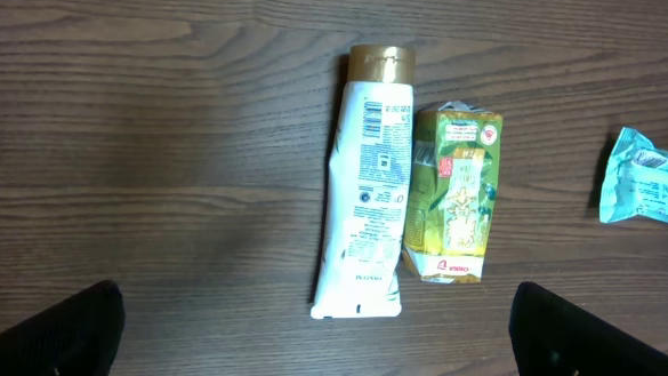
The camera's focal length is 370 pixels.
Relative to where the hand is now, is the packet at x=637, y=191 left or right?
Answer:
right
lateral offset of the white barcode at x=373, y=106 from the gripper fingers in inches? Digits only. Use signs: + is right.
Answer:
1.7
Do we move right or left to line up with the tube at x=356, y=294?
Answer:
right
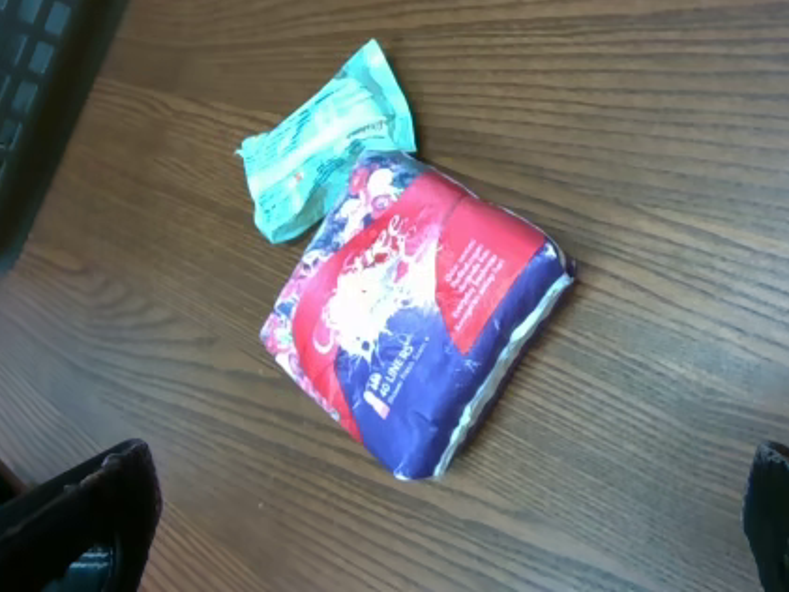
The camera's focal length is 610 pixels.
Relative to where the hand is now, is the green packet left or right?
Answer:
left
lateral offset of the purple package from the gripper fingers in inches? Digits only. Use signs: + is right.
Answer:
-0.4
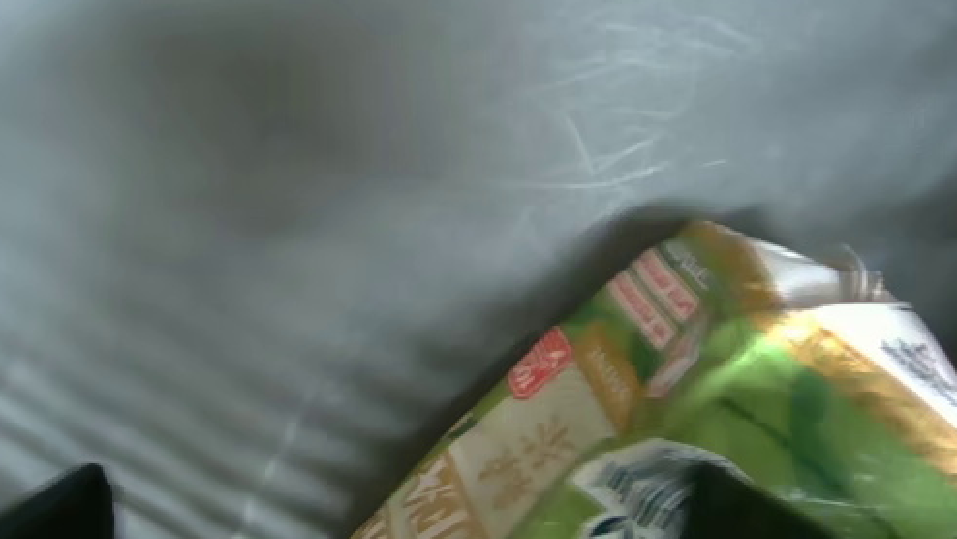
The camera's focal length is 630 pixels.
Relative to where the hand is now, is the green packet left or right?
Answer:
right
